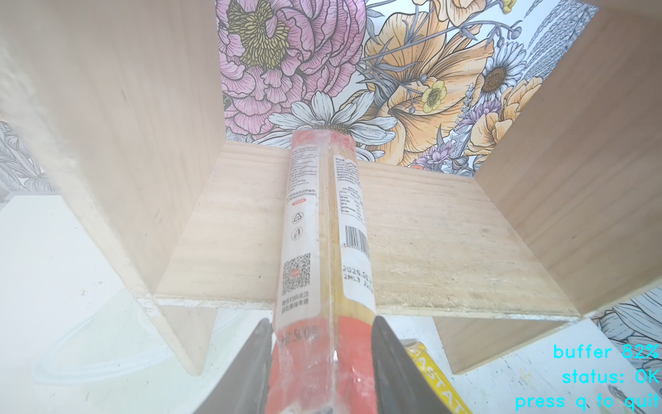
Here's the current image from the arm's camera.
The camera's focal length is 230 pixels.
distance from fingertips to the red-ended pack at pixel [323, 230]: 94 mm
